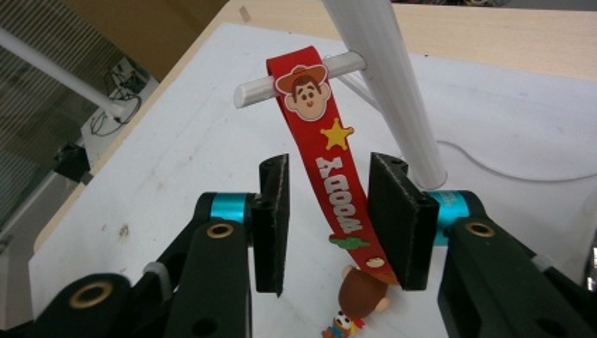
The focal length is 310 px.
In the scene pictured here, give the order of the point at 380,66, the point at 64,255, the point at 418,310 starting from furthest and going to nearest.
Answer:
the point at 64,255
the point at 418,310
the point at 380,66

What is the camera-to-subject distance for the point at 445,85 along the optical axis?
0.250m

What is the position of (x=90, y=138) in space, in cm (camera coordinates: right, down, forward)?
(-137.9, -19.9, 202.1)

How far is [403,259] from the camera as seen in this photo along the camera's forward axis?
0.080m

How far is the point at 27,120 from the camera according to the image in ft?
7.026

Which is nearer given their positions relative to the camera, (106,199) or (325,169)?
(325,169)

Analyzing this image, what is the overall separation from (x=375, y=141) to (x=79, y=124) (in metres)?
2.642

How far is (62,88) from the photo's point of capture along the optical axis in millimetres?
2147

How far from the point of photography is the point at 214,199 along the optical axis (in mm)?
80

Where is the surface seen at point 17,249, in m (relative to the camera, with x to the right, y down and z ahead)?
(-1.784, 0.518, 1.934)

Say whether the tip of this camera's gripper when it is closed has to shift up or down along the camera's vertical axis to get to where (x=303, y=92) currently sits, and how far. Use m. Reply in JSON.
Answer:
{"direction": "up", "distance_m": 0.028}

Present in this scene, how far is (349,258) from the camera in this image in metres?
0.222

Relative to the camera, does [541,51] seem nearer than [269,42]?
Yes

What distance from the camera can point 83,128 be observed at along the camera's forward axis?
86.44 inches

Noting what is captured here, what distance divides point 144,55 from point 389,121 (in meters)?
1.769

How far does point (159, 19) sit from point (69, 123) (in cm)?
128.5

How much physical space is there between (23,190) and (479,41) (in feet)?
9.790

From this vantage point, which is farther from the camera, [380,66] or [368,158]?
[368,158]

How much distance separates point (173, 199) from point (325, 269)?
0.221 meters

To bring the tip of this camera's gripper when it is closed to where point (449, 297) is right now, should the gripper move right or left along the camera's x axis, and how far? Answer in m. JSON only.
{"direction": "right", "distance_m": 0.025}

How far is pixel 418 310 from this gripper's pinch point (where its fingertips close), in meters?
0.127

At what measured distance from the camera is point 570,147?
18.5 centimetres

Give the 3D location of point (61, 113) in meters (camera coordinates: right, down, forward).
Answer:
(-1.722, -0.402, 2.206)

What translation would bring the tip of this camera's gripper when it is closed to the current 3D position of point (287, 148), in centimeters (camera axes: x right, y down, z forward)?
(-1.9, -2.6, 19.2)

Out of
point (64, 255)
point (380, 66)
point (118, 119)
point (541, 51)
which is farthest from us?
point (118, 119)

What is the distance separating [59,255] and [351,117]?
463mm

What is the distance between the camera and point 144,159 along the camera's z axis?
0.449 metres
